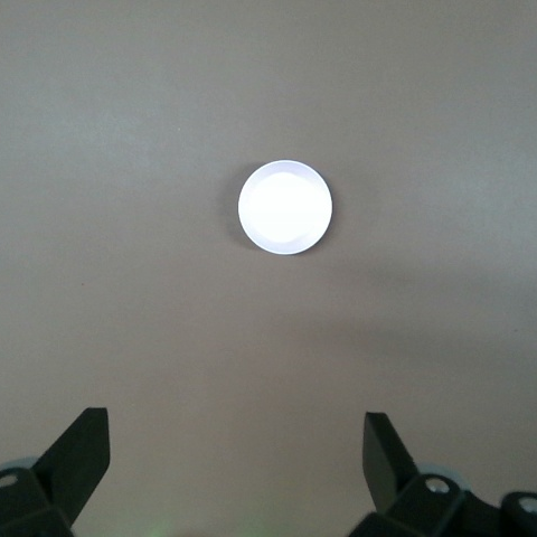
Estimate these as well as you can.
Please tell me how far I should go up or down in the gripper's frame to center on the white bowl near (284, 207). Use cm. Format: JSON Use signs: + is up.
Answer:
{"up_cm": 11.3}
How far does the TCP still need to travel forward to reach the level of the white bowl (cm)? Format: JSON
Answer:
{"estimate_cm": 43.1}
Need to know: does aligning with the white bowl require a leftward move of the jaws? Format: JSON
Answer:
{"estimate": false}
